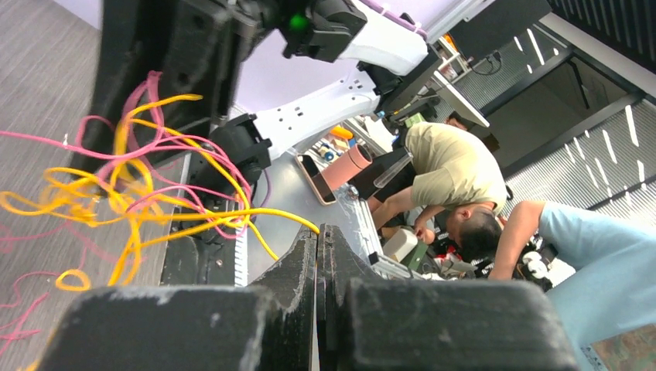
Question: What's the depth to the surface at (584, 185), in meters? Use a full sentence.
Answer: The camera is separated from the surface at (584, 185) by 3.705 meters.

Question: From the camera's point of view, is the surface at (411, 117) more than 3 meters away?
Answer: No.

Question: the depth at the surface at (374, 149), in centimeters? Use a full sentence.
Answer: The surface at (374, 149) appears at a camera distance of 147.6 centimeters.

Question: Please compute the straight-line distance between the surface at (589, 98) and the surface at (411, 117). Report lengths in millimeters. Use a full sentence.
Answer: The estimated distance from the surface at (411, 117) to the surface at (589, 98) is 3632 millimeters.

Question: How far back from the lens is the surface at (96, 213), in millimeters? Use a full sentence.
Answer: In camera coordinates, the surface at (96, 213) has a depth of 395 millimeters.

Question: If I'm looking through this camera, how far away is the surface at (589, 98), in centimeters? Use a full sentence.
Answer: The range from the camera to the surface at (589, 98) is 384.0 centimeters.

